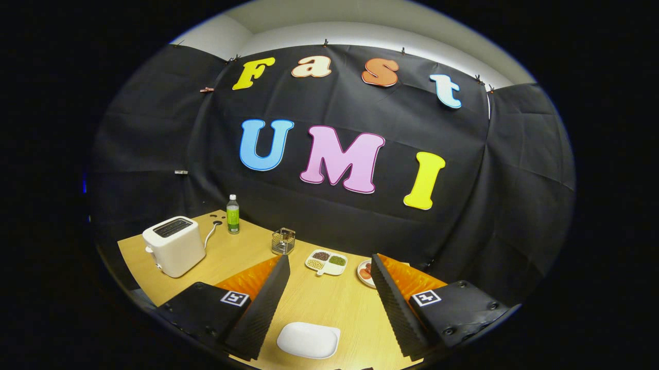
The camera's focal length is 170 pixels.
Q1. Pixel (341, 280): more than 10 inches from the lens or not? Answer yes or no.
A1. Yes.

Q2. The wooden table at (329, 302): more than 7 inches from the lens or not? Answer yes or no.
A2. Yes.

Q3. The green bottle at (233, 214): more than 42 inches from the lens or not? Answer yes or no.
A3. No.

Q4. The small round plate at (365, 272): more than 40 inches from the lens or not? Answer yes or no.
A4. No.

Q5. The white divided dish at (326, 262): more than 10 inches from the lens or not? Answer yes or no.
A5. Yes.

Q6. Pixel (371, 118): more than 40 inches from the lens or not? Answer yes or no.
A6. No.

